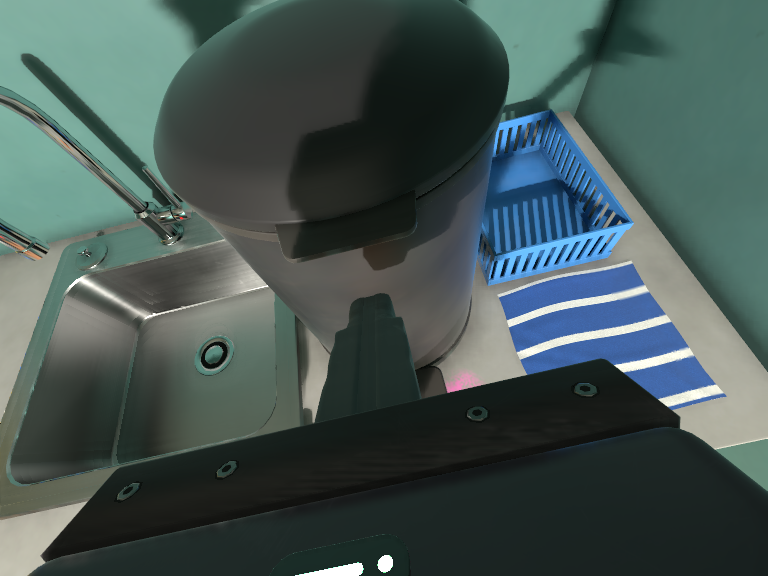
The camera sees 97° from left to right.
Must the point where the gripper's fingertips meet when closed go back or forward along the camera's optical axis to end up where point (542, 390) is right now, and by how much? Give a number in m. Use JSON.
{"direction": "back", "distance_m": 0.118}

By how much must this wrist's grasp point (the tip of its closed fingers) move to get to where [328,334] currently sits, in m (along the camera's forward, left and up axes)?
(0.170, 0.053, -0.033)

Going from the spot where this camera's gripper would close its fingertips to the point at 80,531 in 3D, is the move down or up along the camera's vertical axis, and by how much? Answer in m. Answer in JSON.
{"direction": "down", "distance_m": 0.029}

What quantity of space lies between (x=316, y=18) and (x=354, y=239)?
0.157 metres

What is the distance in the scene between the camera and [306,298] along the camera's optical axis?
276mm

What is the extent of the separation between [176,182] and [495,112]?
19.2 centimetres

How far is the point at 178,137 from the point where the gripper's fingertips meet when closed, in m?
0.159

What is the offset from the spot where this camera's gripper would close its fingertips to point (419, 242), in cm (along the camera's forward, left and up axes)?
(4.1, -2.9, 4.5)

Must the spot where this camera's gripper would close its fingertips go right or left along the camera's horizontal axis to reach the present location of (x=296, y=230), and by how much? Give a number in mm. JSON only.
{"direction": "left", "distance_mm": 41}

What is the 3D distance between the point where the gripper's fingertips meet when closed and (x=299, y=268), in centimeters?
7.4

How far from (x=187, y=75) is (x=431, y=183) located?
187 millimetres

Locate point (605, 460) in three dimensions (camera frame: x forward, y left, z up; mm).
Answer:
(49, -32, -25)

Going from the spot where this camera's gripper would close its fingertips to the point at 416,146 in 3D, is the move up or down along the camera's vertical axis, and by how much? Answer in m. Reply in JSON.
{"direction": "up", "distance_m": 0.088}

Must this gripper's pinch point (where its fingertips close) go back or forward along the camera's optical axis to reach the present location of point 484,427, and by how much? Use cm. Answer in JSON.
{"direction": "back", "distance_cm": 12.3}

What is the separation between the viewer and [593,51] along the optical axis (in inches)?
23.77

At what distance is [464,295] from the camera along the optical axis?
14.83 inches

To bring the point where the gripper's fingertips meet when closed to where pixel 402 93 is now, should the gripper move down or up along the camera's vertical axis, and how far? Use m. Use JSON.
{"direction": "up", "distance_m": 0.120}

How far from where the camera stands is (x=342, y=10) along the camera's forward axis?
8.56 inches

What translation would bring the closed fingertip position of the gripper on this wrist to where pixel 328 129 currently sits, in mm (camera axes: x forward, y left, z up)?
(-7, 24, 98)

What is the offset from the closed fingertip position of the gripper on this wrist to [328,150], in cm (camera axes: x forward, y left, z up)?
(-1.1, 2.4, 8.6)
